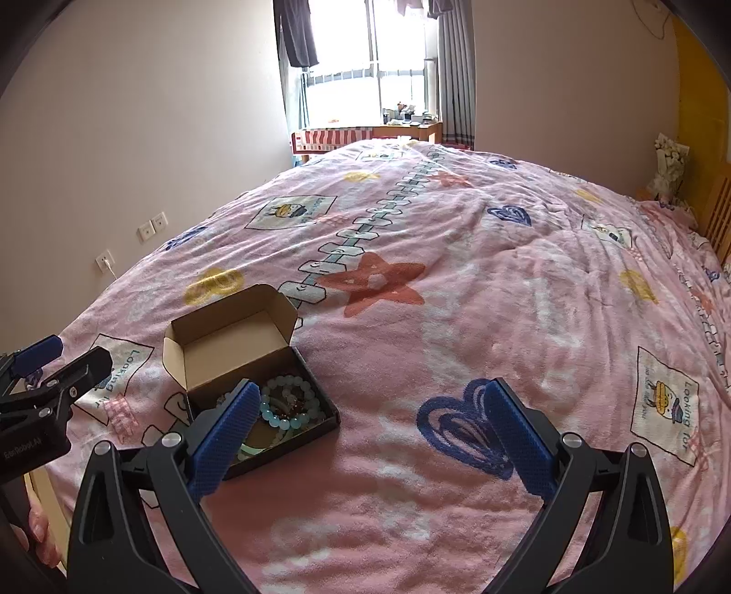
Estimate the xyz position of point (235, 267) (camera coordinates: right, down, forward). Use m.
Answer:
(-0.251, -0.064, 0.487)

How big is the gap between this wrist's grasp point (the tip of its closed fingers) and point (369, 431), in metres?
0.175

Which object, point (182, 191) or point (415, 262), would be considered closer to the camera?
point (415, 262)

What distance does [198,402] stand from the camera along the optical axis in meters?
0.270

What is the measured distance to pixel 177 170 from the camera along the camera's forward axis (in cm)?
117.4

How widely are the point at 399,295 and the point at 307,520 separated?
321 millimetres

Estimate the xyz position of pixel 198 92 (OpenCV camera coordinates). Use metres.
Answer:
(-0.980, -1.201, 1.046)

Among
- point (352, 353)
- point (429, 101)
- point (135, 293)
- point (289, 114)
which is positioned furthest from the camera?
point (289, 114)

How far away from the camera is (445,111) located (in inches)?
74.20

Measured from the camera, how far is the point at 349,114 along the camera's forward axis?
7.825ft

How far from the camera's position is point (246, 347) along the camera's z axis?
32.0 centimetres

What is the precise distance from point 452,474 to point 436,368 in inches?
5.01

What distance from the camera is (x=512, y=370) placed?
306mm

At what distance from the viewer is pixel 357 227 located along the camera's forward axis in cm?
57.3

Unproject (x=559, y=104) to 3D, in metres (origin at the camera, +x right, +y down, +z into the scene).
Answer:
(1.168, -1.202, 1.091)

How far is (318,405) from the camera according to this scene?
287mm

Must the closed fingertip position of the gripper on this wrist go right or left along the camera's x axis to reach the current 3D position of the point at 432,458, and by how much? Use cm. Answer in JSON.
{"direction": "right", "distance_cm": 6.3}

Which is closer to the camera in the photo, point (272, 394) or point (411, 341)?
point (272, 394)

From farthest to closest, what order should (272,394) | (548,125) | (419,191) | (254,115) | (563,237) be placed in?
1. (254,115)
2. (548,125)
3. (419,191)
4. (563,237)
5. (272,394)

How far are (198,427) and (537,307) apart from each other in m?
0.449

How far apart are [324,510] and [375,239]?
0.454 m

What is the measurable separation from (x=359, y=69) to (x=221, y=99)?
1.537 meters

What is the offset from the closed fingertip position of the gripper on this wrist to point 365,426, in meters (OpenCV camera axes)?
(-0.005, 0.097, 0.148)

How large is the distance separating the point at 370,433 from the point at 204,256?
50.9 centimetres

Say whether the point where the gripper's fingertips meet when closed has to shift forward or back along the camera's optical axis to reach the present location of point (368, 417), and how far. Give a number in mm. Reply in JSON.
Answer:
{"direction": "forward", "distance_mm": 156}

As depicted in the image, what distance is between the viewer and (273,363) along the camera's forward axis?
311 mm

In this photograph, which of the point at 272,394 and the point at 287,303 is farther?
the point at 287,303
